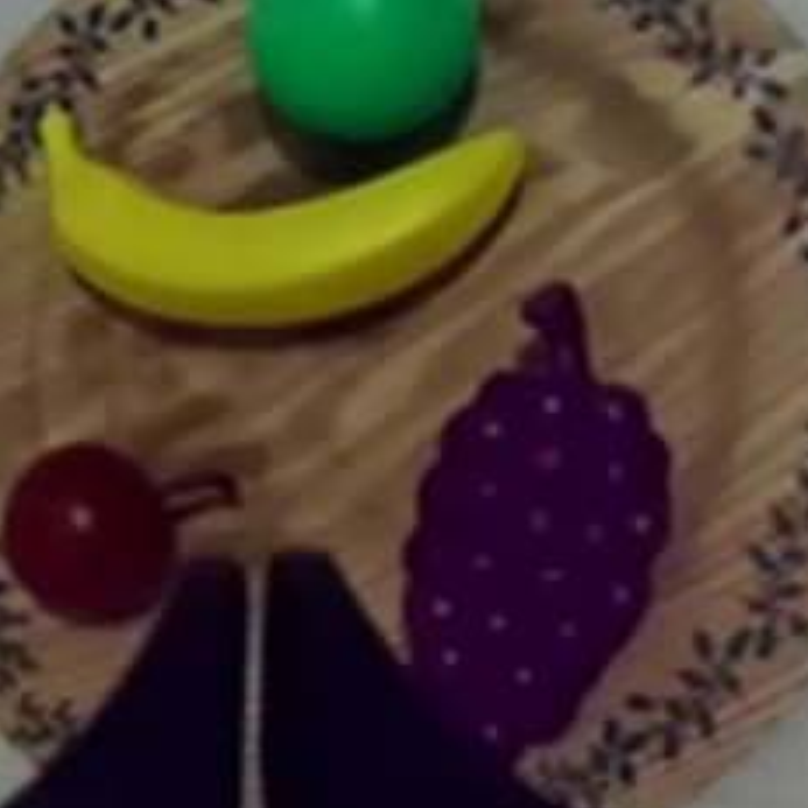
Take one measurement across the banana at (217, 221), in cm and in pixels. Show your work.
Physical size ≈ 13.0 cm
Edges: (53, 214), (476, 234)
Size in the image = √((476 − 53)² + (234 − 214)²) = 423 px
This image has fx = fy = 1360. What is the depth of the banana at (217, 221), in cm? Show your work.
Distance from the camera = focal length × physical size / size in the image = 1360 × 13.0 / 423 = 41.8 cm
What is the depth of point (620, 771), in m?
0.351
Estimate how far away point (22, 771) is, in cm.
41.8
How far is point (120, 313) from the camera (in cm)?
44.1
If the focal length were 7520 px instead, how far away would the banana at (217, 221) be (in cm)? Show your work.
Distance from the camera = focal length × physical size / size in the image = 7520 × 13.0 / 423 = 231.1 cm
